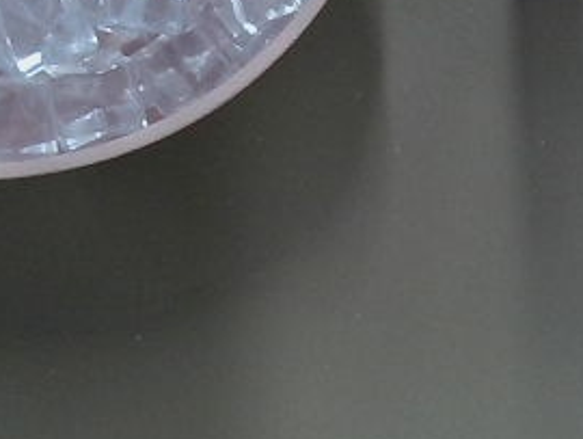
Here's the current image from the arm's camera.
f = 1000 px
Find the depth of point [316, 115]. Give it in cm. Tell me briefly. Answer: Relative to the camera, point [316, 115] sits at a depth of 33.3 centimeters.
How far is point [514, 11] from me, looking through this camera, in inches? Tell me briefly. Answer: The depth of point [514, 11] is 13.0 inches.
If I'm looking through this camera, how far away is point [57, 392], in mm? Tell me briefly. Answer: From the viewpoint of this photo, point [57, 392] is 332 millimeters away.
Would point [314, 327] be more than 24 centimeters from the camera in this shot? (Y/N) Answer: Y.
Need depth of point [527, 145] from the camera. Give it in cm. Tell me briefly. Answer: Point [527, 145] lies at roughly 32.9 centimeters from the camera.
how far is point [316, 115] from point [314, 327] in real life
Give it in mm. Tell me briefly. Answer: The 3D distance between point [314, 327] and point [316, 115] comes to 70 millimeters.
